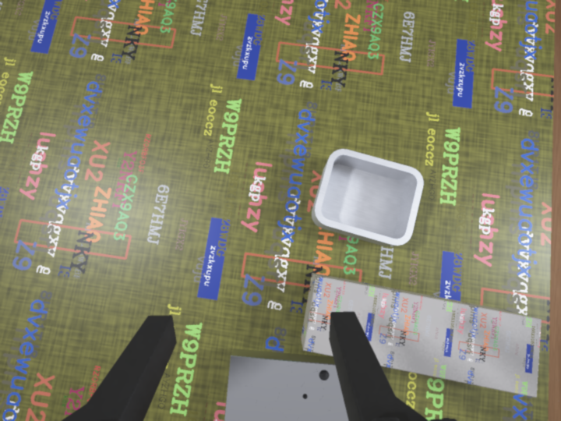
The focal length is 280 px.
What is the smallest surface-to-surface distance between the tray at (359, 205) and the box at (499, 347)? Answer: ~4.4 centimeters
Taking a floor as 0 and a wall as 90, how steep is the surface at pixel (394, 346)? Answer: ~0 degrees
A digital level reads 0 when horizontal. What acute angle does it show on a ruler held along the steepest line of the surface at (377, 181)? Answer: ~0 degrees
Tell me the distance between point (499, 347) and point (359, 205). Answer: ~18.5 centimeters
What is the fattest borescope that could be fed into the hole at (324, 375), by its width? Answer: ~1.0 centimeters
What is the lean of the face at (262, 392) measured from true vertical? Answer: ~90 degrees
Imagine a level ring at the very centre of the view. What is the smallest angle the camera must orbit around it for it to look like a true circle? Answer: ~8 degrees
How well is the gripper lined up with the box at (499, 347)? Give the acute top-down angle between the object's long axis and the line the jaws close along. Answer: ~12 degrees
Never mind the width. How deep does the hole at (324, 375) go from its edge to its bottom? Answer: ~1.6 centimeters
